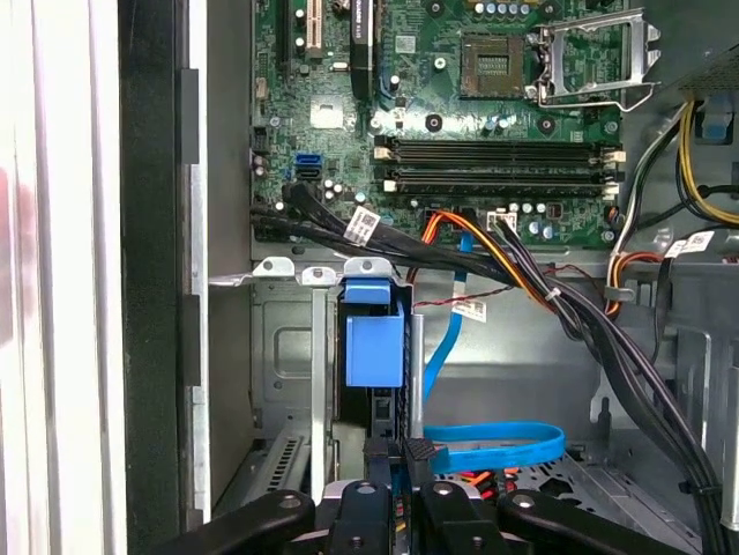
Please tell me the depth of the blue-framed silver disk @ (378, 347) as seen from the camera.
Approx. 0.169 meters
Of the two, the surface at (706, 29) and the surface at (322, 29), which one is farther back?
The surface at (322, 29)
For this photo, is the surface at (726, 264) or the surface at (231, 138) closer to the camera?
The surface at (726, 264)
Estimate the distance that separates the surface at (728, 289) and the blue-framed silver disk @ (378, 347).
Approx. 0.172 meters
